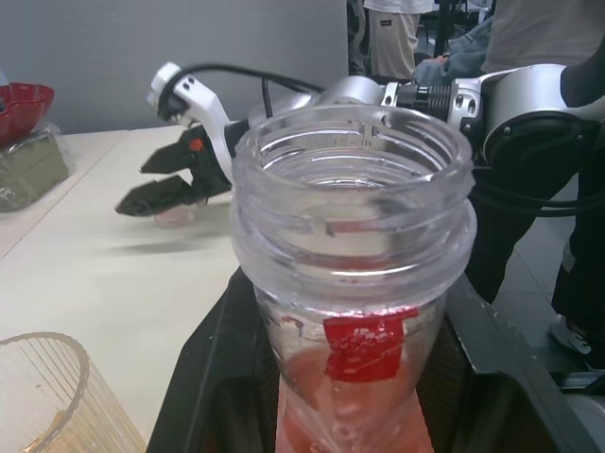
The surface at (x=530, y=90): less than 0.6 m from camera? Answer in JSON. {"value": true}
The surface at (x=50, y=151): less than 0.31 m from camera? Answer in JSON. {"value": false}
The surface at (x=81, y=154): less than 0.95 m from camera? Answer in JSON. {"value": true}
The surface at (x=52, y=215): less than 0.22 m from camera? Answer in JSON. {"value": false}
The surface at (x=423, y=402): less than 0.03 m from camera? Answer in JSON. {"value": false}
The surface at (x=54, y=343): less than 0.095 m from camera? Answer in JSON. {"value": false}
